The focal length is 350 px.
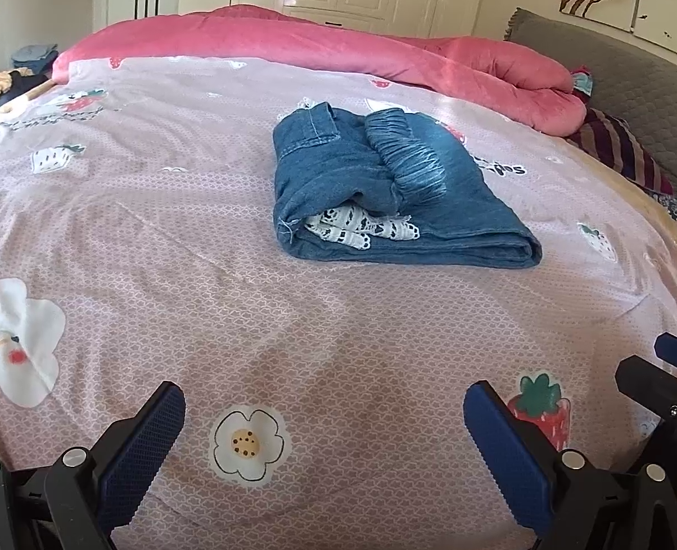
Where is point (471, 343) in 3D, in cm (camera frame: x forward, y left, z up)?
(17.9, -7.4, -3.7)

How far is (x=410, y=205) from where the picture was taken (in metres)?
0.237

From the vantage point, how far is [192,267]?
18.5 cm

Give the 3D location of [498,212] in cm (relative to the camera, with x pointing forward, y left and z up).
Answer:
(25.8, -13.0, 5.2)

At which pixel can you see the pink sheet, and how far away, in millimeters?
(143, 248), 189 millimeters

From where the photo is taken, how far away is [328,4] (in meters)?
2.049

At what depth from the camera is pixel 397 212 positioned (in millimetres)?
224

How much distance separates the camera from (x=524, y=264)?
0.242 metres

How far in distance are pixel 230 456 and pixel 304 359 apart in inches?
2.21

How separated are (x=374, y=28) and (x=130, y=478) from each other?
297.2 centimetres

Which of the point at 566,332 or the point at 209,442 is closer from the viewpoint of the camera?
the point at 209,442

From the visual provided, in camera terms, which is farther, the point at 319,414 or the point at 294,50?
the point at 294,50

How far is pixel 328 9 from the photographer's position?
6.812ft

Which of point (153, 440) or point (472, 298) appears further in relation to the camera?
point (472, 298)

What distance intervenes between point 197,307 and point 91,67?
2.690ft

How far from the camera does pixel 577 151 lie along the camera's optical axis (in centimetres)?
78.1

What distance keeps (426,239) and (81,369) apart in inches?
8.53

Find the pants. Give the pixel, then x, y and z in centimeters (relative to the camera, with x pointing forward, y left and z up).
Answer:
(393, 203), at (20.5, -3.4, 4.3)

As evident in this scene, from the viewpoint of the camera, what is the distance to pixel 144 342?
14.4cm
